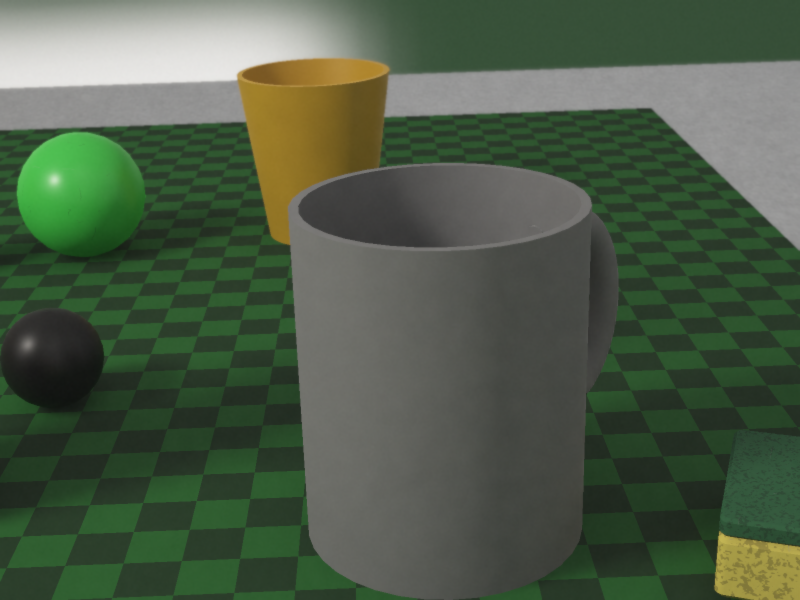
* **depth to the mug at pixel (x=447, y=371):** 13 inches
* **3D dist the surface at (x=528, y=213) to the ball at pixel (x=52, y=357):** 8 inches
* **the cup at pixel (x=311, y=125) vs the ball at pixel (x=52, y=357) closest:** The ball
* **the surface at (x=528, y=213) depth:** 15 inches
